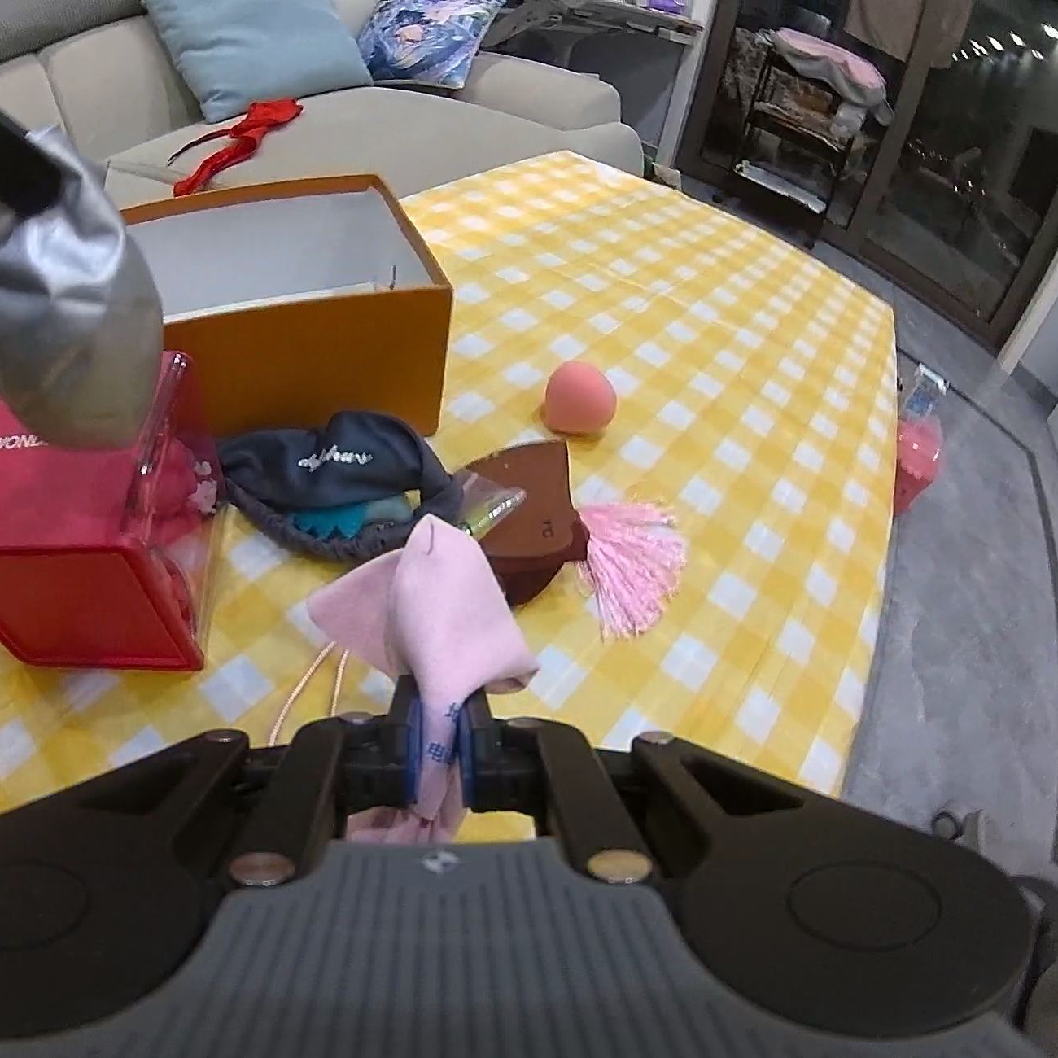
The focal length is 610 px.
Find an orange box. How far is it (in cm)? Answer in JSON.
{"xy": [268, 255], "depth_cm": 47.5}
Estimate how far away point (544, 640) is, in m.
0.33
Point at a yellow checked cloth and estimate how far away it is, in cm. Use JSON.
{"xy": [747, 361], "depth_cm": 52.2}
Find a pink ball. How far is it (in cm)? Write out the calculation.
Location: (580, 402)
Edges: (544, 393), (616, 403)
Size in the image = √((616 - 544)² + (403 - 393)²) = 73 px
True size ≈ 5.1 cm
Distance = focal length · true size / size in the image = 610 · 5.1 / 73 = 42.6 cm
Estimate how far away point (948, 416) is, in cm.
130.0
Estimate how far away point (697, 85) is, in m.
1.80
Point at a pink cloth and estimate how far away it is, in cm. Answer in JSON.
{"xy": [426, 611], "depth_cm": 14.0}
